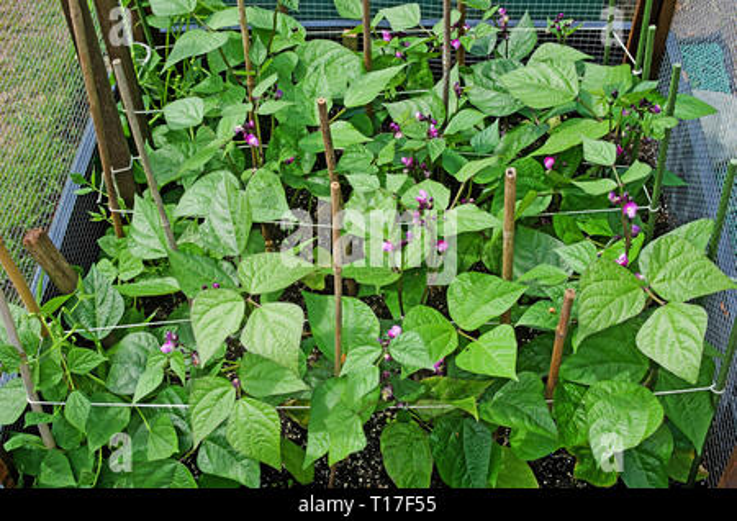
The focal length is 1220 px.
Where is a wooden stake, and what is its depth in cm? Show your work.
Pixel: (143, 149)
Edge pixels: (115, 59), (172, 249)
Size in the image = sqrt((172 - 115)^2 + (249 - 59)^2) = 198 px
Physical size ≈ 27.9 cm
Distance = focal length * physical size / size in the image = 1220 * 27.9 / 198 = 171.9 cm
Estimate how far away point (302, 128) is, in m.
2.092
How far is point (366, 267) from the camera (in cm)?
180.8
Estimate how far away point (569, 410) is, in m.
1.702
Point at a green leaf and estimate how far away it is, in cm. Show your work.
Pixel: (608, 297)
Edge pixels: (577, 341), (626, 269)
Size in the image = sqrt((626 - 577)^2 + (341 - 269)^2) = 87 px
Physical size ≈ 11.8 cm
Distance = focal length * physical size / size in the image = 1220 * 11.8 / 87 = 165.5 cm
